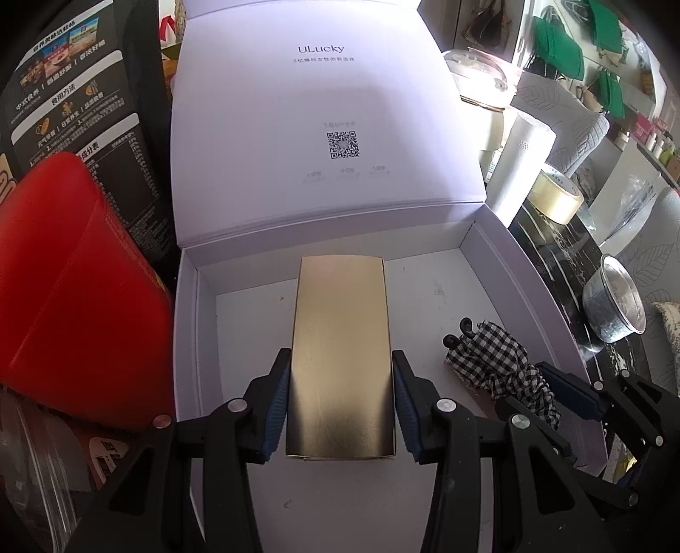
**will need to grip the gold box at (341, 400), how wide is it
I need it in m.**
The gold box at (341, 400): about 0.043 m.

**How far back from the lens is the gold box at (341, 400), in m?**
That's 0.100 m.

